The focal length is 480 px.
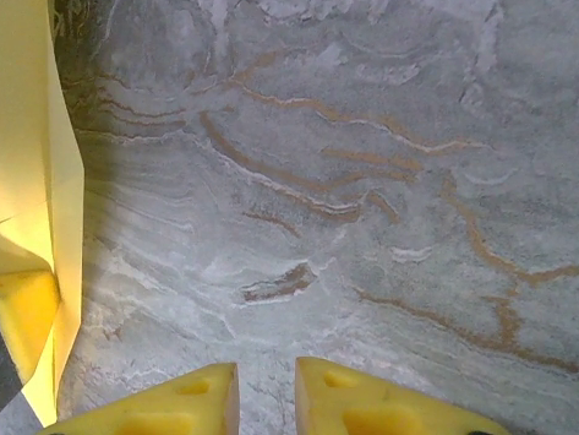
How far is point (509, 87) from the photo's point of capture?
3.30 inches

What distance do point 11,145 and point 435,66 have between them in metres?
0.137

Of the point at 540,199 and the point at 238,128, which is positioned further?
the point at 238,128

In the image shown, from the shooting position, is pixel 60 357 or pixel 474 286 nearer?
pixel 474 286

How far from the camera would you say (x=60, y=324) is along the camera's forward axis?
0.180 metres

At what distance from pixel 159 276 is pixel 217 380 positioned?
74 millimetres

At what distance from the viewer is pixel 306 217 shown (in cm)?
11.3

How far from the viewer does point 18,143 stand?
156 millimetres

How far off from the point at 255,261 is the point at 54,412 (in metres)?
0.141

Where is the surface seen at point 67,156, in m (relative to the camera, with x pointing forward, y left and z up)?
(0.154, 0.074, 0.020)

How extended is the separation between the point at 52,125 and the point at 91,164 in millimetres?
18

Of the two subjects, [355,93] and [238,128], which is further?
[238,128]

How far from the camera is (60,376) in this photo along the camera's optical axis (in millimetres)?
194

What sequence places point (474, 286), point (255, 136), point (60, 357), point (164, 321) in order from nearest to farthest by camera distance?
point (474, 286) → point (255, 136) → point (164, 321) → point (60, 357)

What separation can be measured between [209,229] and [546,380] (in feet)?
0.279

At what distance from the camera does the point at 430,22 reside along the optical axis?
90 millimetres

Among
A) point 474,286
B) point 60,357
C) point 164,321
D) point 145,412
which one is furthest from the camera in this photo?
point 60,357

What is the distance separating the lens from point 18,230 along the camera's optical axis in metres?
0.163

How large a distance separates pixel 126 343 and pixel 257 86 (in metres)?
0.103

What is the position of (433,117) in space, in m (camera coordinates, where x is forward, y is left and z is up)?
(0.092, -0.027, 0.019)

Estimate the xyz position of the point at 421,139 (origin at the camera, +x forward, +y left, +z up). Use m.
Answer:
(0.094, -0.026, 0.015)

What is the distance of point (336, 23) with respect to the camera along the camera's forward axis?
0.101m

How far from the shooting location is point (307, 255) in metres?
0.114
